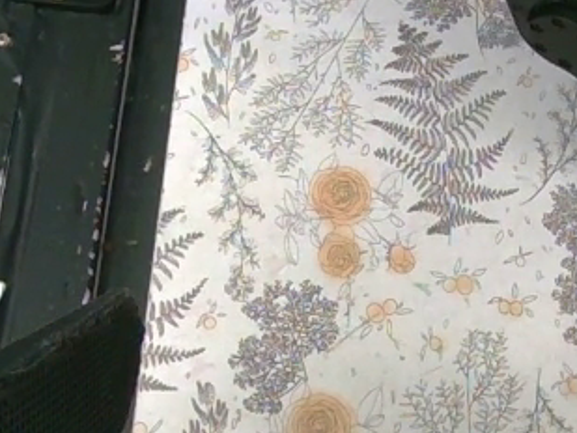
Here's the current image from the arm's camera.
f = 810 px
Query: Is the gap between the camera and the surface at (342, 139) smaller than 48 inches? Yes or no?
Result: yes
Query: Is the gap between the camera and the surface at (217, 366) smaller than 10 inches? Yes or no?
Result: no
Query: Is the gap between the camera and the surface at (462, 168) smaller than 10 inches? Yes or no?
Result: no
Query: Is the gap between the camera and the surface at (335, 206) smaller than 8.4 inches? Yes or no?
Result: no
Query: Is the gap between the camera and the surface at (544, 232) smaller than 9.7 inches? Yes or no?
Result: no
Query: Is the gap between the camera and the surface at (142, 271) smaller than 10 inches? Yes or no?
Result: no
